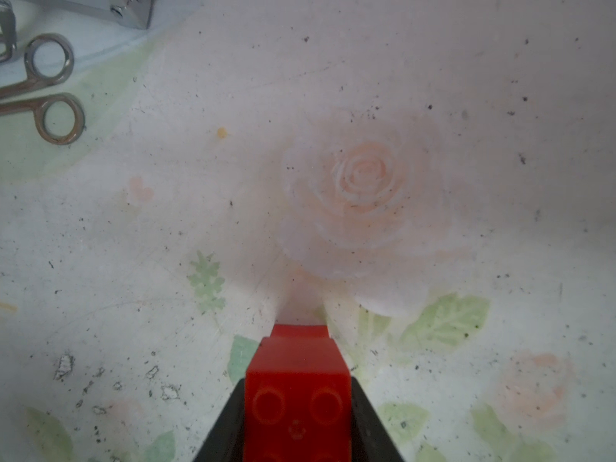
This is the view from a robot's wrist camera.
Q1. From this vantage point, how far off is the surface at (102, 113) in centimeters? Number only.
A1. 16

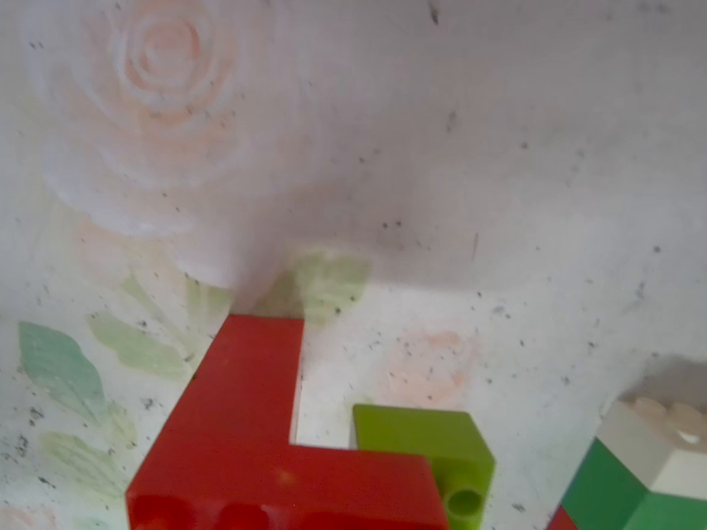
Q2. From this vantage point, how far off is the surface at (597, 263) in centimeters? Number only.
A2. 18

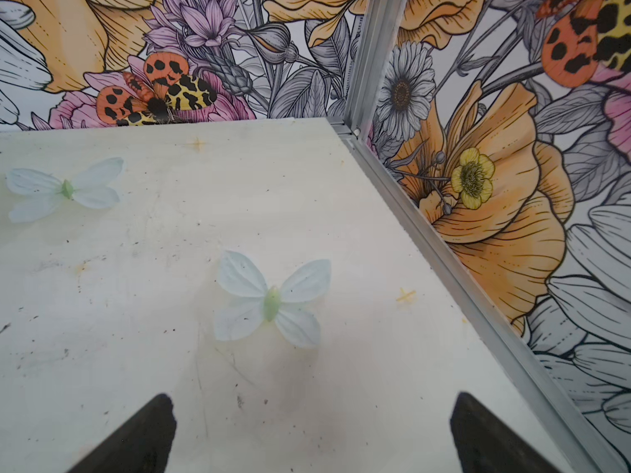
Q3. From this vantage point, how far off is the surface at (235, 361) in centimeters? Number only.
A3. 21

